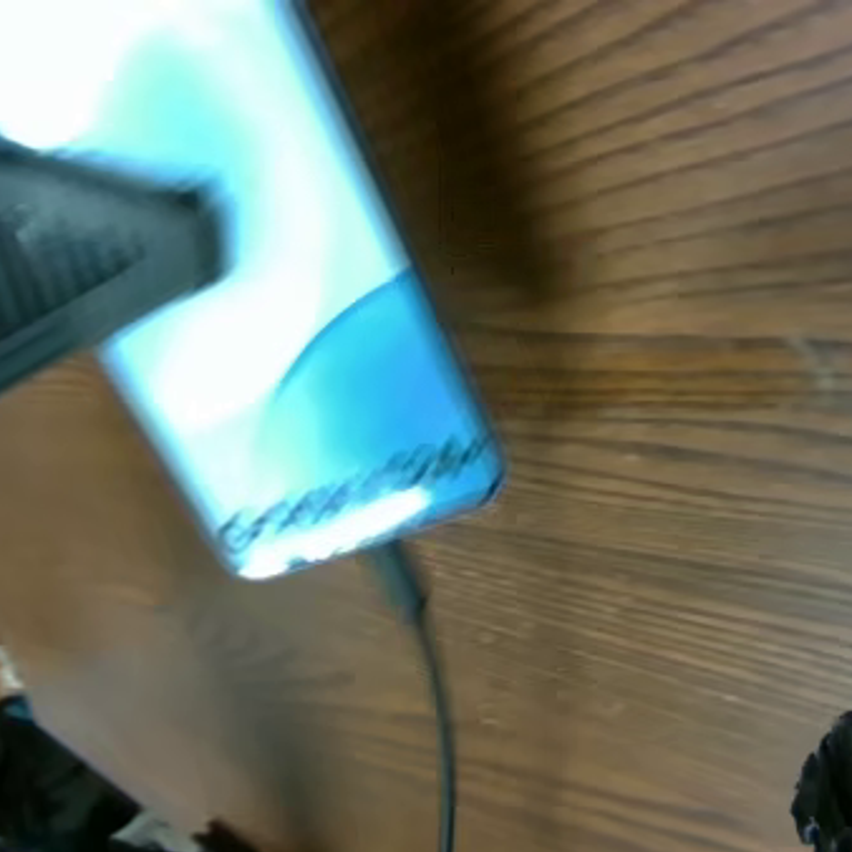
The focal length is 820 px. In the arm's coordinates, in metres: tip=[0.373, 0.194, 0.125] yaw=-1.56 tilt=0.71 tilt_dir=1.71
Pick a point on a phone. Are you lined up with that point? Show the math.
Phone: at (293, 386)
Going straight down, the gripper lands at: (816, 386)
Gap right in the image ≈ -0.090 m
Gap up in the image ≈ -0.001 m
Image right, in the arm's axes = (cos(yaw), sin(yaw)) = (cos(-1.56), sin(-1.56)) = (0.011, -1.000)
Image up, in the arm's axes = (-sin(yaw), cos(yaw)) = (1.000, 0.011)
Move = gap right × image right + gap up × image up = -0.090 × (0.011, -1.000) + (-0.001) × (1.000, 0.011) = (-0.002, 0.090) m
Target = tip + move = (0.373, 0.194) + (-0.002, 0.090) = (0.371, 0.284) m
Distance to move = √((-0.002)² + 0.090²) = 0.090 m
Lined up (within 0.02 m)? 0.090 ≥ 0.02, so no
